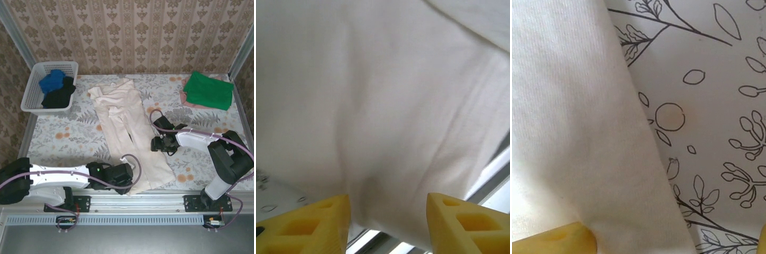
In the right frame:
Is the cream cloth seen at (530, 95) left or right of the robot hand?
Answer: Left.
